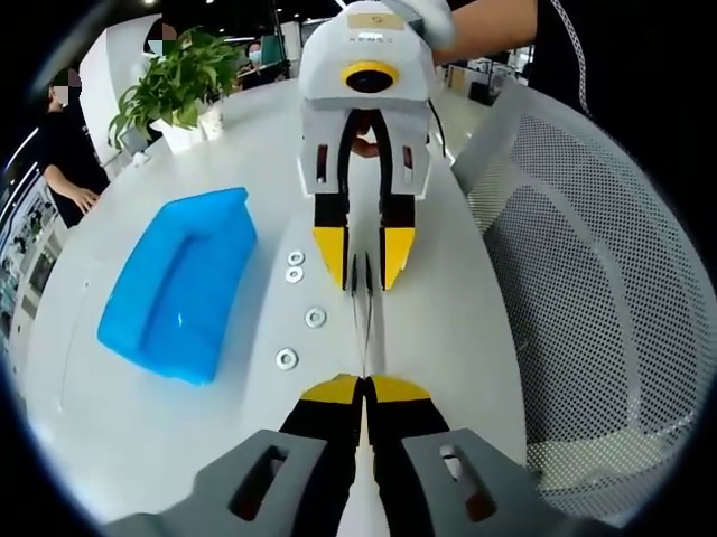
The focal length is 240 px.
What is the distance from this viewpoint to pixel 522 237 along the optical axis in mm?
198

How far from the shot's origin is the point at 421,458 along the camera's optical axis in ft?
0.14

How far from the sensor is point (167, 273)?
7.42 inches

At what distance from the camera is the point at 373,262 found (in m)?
0.20

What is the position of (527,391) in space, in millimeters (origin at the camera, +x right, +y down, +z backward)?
(137, 102, -143)

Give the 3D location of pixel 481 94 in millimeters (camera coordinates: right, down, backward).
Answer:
(2250, -3332, -3162)

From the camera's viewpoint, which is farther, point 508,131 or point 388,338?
point 508,131

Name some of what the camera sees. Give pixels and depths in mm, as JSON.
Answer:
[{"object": "blue container", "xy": [169, 303], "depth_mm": 170}, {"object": "washer", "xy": [316, 319], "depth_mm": 167}]

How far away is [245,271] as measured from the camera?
194mm

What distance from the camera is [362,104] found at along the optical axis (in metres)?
0.12

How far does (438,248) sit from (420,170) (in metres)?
0.08

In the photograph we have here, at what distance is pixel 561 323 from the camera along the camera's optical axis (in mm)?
137

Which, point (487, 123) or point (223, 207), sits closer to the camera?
point (223, 207)

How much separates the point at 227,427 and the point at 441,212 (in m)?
0.27

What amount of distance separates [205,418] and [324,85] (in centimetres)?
22.2

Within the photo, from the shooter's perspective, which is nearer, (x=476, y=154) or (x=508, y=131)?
(x=508, y=131)

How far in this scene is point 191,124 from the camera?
360 millimetres

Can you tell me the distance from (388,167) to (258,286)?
0.453 ft
